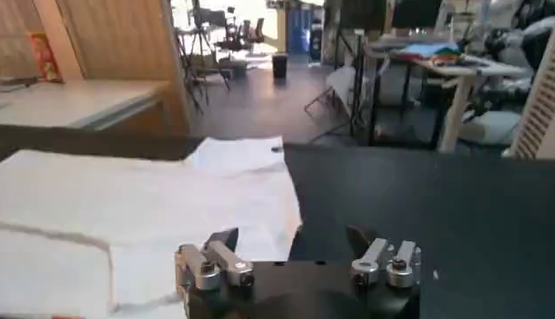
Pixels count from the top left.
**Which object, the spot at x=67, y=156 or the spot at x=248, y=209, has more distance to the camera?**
spot at x=67, y=156

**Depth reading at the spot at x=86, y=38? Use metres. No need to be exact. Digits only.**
1.4

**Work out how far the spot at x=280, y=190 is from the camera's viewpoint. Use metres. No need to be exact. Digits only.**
0.5

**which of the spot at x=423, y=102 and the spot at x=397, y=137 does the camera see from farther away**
spot at x=423, y=102

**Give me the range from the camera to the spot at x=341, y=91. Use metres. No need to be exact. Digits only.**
3.3

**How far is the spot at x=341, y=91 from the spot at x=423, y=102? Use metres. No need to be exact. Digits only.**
1.2

